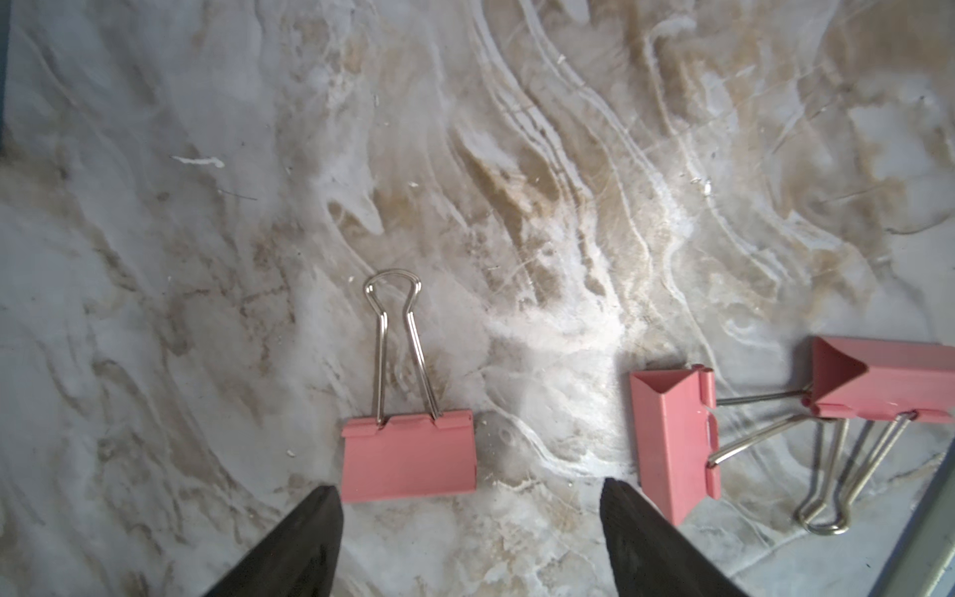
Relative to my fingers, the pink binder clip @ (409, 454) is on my left.
